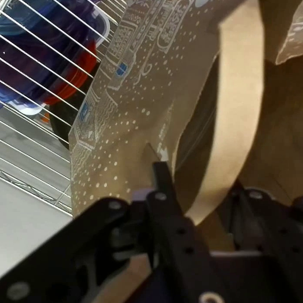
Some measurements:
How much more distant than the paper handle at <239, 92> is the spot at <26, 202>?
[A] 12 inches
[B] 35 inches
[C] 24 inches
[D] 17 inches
[C]
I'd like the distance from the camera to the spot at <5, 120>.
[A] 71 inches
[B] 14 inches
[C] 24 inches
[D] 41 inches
[D]
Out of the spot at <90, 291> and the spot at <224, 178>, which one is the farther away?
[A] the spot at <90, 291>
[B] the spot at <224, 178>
[B]
